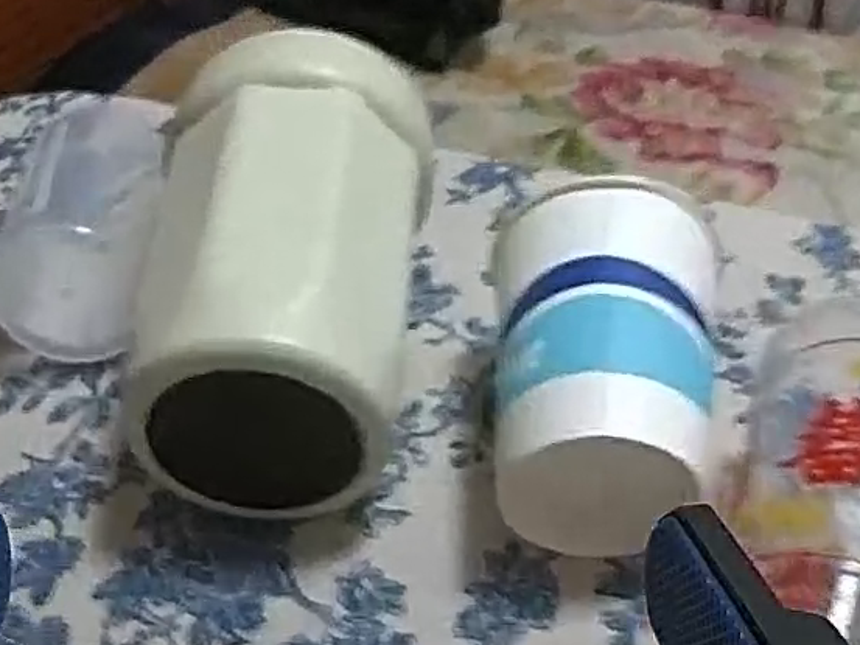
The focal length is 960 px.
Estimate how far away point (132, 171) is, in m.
0.320
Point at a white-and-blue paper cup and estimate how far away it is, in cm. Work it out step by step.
Location: (607, 269)
Edge pixels: (496, 366), (714, 366)
Size in pixels = 714 - 496 = 218 px
Physical size ~ 5.5 cm
Depth = focal length * physical size / size in pixels = 960 * 5.5 / 218 = 24.2 cm
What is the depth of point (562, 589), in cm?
22.4
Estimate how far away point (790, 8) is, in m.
1.817
